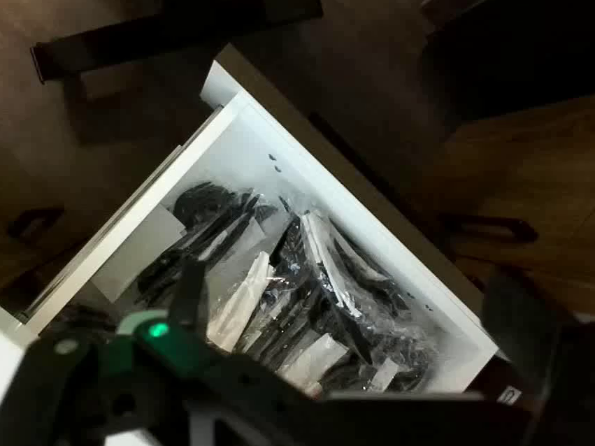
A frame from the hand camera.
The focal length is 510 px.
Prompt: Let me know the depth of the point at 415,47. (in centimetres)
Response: Estimated at 134.1 cm.

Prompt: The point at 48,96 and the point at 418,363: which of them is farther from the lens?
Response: the point at 48,96

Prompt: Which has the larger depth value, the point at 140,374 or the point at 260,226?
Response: I think the point at 260,226.

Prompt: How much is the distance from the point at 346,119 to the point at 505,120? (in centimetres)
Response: About 35.6 cm.

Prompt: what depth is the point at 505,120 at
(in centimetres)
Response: It's 119.7 cm away.

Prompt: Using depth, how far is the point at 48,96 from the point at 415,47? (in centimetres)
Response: Around 90.1 cm, point to point.

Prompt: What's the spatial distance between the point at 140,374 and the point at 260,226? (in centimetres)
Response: ~41.5 cm

